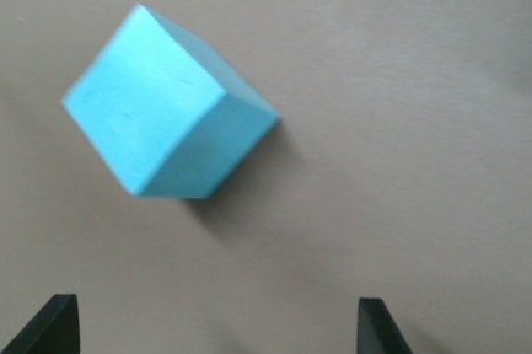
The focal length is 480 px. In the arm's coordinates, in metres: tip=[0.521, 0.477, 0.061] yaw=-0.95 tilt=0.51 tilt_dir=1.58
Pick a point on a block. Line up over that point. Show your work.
Block: at (170, 117)
Spot straight below the gripper: (291, 281)
Offset right in the image ≈ -0.028 m
Offset up in the image ≈ 0.072 m
Image right, in the arm's axes = (cos(yaw), sin(yaw)) = (cos(-0.95), sin(-0.95)) = (0.582, -0.813)
Image up, in the arm's axes = (-sin(yaw), cos(yaw)) = (0.813, 0.582)
Move = offset right × image right + offset up × image up = -0.028 × (0.582, -0.813) + 0.072 × (0.813, 0.582) = (0.042, 0.065) m
New position = tip + move = (0.521, 0.477) + (0.042, 0.065) = (0.563, 0.542) m
Length of the move = √(0.042² + 0.065²) = 0.077 m
Lined up to begin with (within 0.02 m)? 0.077 ≥ 0.02, so no
